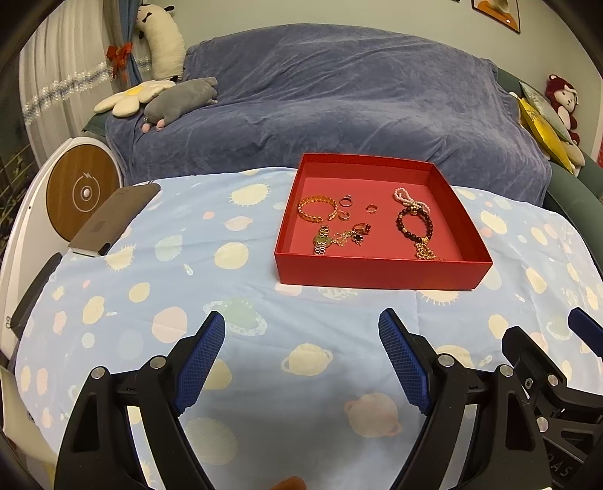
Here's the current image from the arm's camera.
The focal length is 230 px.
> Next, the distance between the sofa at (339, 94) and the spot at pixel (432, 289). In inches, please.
Approximately 41.2 inches.
